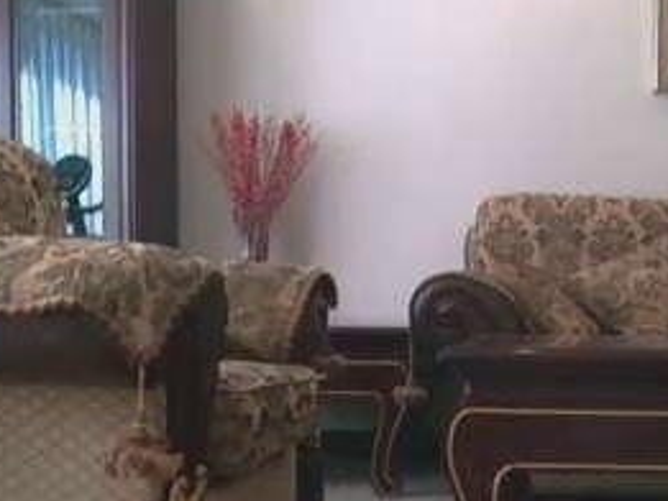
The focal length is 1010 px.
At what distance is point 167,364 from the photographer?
1.600m

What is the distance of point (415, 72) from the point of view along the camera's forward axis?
3.886 metres

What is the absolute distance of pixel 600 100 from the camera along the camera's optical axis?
146.63 inches

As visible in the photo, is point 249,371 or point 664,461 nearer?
point 664,461

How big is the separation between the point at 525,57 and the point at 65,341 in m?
2.708

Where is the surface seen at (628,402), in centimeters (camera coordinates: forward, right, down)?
(162.2, 49.0, 25.3)

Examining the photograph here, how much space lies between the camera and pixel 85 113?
148.29 inches

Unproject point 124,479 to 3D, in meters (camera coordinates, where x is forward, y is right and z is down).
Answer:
(1.598, -0.319, 0.356)

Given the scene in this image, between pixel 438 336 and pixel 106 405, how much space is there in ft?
4.549

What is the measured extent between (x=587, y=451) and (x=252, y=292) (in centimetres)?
101.5

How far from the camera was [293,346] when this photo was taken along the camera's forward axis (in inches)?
90.76

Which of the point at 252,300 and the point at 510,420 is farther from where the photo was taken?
the point at 252,300

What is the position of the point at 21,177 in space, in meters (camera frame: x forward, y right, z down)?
(2.458, -0.694, -0.157)

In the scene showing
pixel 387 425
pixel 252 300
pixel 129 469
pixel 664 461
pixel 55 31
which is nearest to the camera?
pixel 129 469

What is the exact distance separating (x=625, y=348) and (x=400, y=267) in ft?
7.499

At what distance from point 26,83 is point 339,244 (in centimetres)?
121.6

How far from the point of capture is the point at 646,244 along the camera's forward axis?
333.5 cm

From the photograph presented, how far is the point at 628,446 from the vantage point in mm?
1618

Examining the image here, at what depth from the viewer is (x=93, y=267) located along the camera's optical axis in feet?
4.870

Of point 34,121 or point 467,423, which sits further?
point 34,121

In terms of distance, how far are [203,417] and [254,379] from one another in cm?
21.8

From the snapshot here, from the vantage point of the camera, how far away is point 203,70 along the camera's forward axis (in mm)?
4071

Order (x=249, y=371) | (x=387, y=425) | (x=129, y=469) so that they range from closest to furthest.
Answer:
1. (x=129, y=469)
2. (x=249, y=371)
3. (x=387, y=425)
